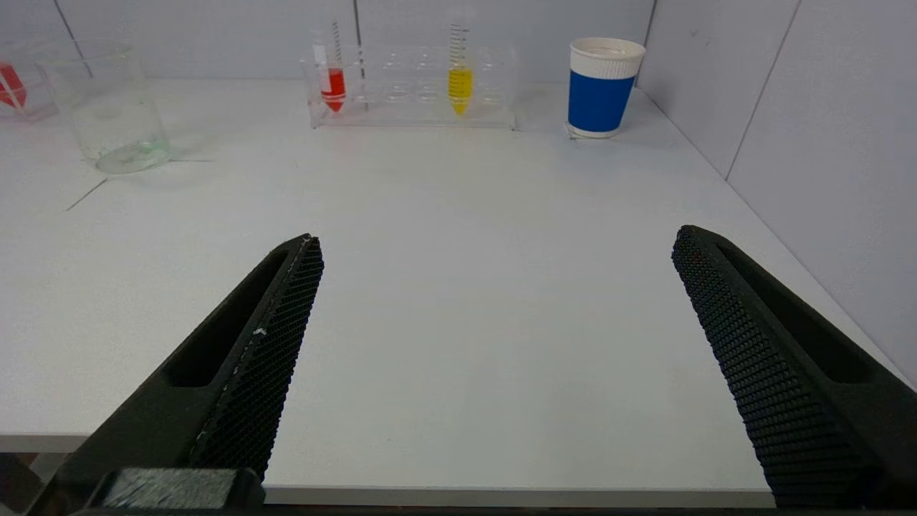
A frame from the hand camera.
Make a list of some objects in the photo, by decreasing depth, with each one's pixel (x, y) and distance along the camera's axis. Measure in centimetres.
- clear test tube rack: [385, 85], 59.4 cm
- tube with red liquid: [332, 77], 51.6 cm
- tube with yellow liquid: [461, 80], 51.1 cm
- blue paper cup: [603, 72], 47.1 cm
- clear plastic cup: [101, 86], 40.1 cm

